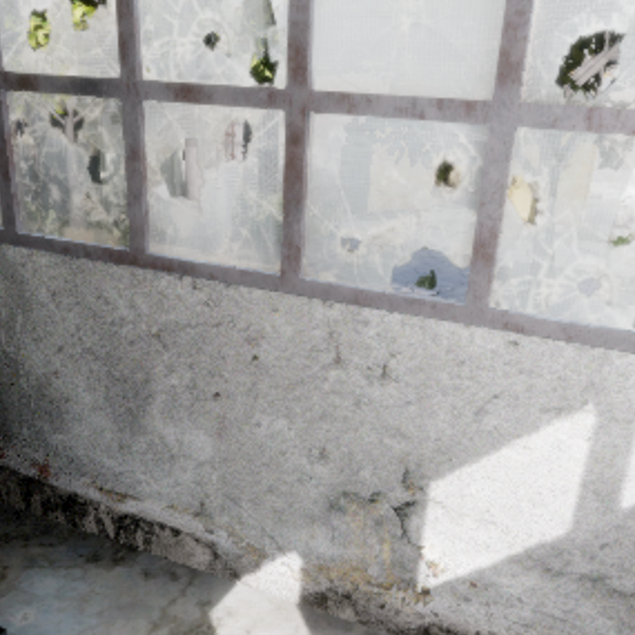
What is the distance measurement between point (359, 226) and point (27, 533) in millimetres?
20383

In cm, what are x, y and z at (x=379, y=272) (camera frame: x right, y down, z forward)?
(163, -101, 1863)

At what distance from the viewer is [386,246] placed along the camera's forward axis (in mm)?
22334

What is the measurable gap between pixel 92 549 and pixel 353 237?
59.4 ft

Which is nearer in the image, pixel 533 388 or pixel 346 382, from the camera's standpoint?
pixel 533 388

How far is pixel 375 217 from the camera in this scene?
2808cm

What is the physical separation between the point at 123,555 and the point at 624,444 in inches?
171

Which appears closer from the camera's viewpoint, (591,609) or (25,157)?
(591,609)

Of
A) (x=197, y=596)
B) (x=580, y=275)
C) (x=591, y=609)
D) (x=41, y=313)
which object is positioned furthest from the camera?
(x=580, y=275)

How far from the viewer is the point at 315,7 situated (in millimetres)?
4659

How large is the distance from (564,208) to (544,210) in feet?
55.1

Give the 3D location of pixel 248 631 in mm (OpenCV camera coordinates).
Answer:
(-540, 2485, 5322)

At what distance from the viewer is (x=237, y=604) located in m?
5.63

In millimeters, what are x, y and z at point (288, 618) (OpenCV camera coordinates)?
(-231, 2453, 5492)

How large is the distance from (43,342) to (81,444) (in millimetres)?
952

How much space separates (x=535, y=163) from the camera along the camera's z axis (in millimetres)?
25825

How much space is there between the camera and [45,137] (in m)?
22.6

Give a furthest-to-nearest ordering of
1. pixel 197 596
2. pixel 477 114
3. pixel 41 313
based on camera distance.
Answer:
pixel 41 313
pixel 197 596
pixel 477 114

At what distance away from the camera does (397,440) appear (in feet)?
16.2

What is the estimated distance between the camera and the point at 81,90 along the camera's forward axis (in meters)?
5.47

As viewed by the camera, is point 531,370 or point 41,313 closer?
point 531,370

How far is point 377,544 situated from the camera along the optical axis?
5.20 m

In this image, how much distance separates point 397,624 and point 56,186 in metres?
20.5
